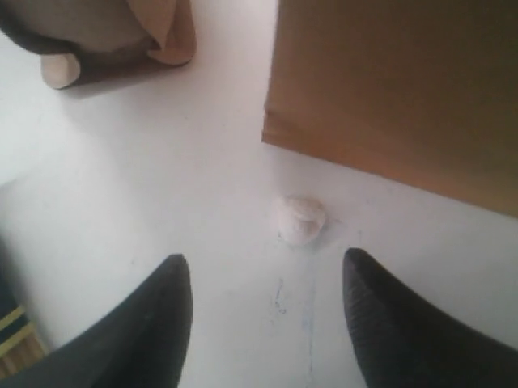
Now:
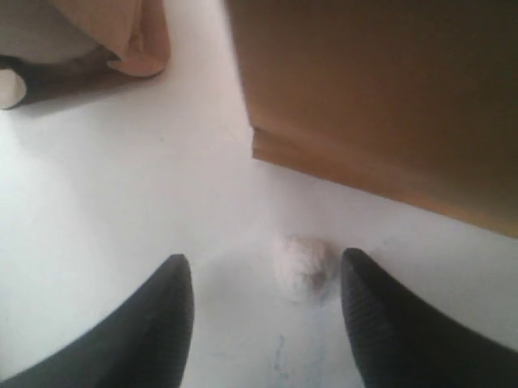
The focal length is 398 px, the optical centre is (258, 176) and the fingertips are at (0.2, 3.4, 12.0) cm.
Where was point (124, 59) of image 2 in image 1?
[163, 49]
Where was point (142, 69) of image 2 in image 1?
[175, 58]
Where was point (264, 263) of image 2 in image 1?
[266, 216]
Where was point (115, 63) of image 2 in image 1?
[154, 52]
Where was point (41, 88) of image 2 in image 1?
[90, 72]
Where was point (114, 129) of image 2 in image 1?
[149, 109]
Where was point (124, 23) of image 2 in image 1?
[166, 18]
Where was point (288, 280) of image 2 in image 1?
[287, 227]
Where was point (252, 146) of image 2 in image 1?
[263, 131]
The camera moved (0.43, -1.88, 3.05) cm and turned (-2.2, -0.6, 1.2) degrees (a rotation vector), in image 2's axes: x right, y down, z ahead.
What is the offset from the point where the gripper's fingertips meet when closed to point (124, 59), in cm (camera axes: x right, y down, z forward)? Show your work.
Match in image 1: (163, 49)
Lens distortion: small
Corrected for the turn = (163, 49) rotated by (2.2, 0.6, -1.2) degrees = (163, 34)
Shift in x = 163 − 124 = 39 px
Pixels from centre = 163 − 258 = -95 px
Depth = (focal length × move right − pixels from centre × move ahead) ÷ shift = (398 × 0.43 − (-95) × 3.05) ÷ 39 = (171.14 − (-289.75)) ÷ 39 = 460.89 ÷ 39 = 11.8 cm
Right of the camera = (x − centre x) × depth ÷ focal length = (124 − 258) × 11.8 ÷ 398 = -4.0 cm
Down from the camera = (y − centre y) × depth ÷ focal length = (59 − 176) × 11.8 ÷ 398 = -3.5 cm
Offset = (right, down, depth) − fingertips = (-4.0, -3.5, 11.8) − (0.2, 3.4, 12.0) = (-4.2, -6.9, -0.2) cm
If I closed now, would that point be between the fingertips? no
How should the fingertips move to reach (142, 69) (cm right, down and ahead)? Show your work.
Match in image 1: (175, 58)
Lens distortion: small
Corrected for the turn = (175, 58) rotated by (2.2, 0.6, -1.2) degrees = (176, 43)
Shift in x = 176 − 142 = 34 px
Pixels from centre = 176 − 258 = -82 px
Depth = (focal length × move right − pixels from centre × move ahead) ÷ shift = (398 × 0.43 − (-82) × 3.05) ÷ 34 = (171.14 − (-250.1)) ÷ 34 = 421.24 ÷ 34 = 12.4 cm
Right of the camera = (x − centre x) × depth ÷ focal length = (142 − 258) × 12.4 ÷ 398 = -3.6 cm
Down from the camera = (y − centre y) × depth ÷ focal length = (69 − 176) × 12.4 ÷ 398 = -3.3 cm
Offset = (right, down, depth) − fingertips = (-3.6, -3.3, 12.4) − (0.2, 3.4, 12.0) = (-3.8, -6.7, 0.4) cm
If I closed now, would that point be between the fingertips? no
